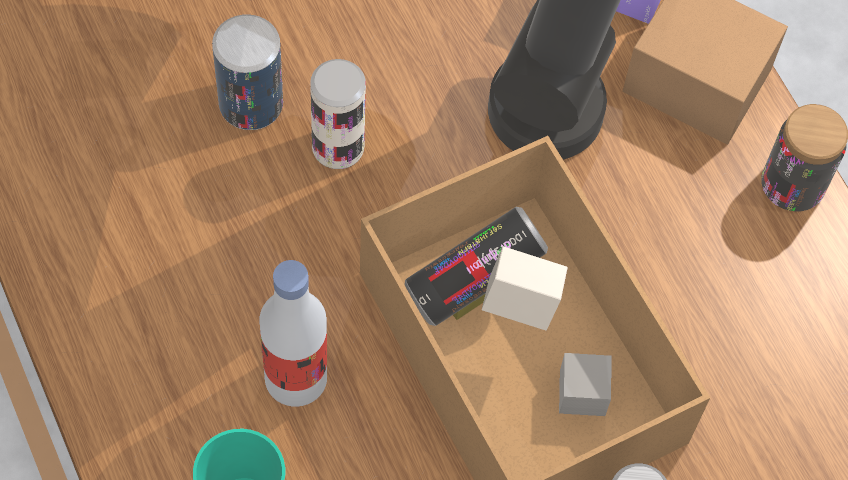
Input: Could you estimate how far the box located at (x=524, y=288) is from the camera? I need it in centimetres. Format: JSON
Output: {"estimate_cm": 175}
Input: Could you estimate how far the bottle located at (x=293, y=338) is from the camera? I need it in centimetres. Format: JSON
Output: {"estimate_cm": 171}
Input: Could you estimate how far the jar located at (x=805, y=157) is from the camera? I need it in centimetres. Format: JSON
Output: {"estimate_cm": 186}
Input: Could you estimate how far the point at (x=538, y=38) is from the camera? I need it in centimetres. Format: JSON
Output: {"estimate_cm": 183}
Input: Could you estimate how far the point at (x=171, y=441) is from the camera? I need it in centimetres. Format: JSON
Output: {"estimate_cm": 183}
